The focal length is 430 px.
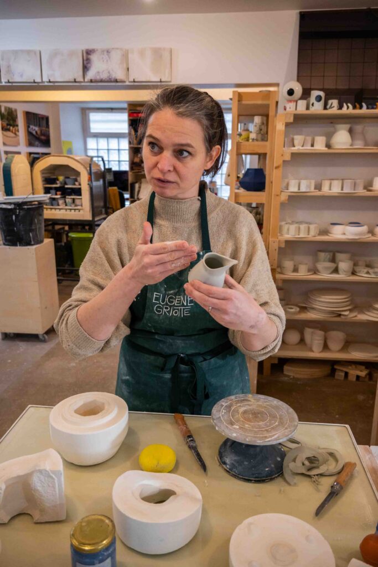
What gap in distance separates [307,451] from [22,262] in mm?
3300

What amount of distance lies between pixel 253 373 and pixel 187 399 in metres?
1.18

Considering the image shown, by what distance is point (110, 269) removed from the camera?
1.31 meters

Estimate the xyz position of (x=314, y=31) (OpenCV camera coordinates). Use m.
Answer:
(1.06, -2.14, 3.63)

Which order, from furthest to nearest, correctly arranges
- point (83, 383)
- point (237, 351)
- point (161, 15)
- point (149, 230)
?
point (161, 15) → point (83, 383) → point (237, 351) → point (149, 230)

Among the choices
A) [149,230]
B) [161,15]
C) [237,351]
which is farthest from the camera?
[161,15]

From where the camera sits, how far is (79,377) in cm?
338

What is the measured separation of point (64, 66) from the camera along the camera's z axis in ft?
13.6

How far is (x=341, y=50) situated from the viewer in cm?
351

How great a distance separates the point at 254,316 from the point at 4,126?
20.0 ft

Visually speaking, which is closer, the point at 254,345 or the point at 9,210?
the point at 254,345

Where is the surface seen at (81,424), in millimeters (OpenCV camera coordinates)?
(-255, 332, 1007)

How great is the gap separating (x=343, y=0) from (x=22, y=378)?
4004 millimetres

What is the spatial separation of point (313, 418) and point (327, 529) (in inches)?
83.9

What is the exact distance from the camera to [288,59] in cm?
383

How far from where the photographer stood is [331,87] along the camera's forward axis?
11.7 ft

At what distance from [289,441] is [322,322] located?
2.72 m

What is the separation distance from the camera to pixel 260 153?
10.3 feet

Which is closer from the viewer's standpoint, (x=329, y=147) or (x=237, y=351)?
(x=237, y=351)

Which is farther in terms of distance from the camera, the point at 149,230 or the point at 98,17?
the point at 98,17

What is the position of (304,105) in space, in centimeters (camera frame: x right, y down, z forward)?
(85, -131, 315)

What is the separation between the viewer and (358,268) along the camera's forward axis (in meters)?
3.37

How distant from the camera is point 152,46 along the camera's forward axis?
3992mm
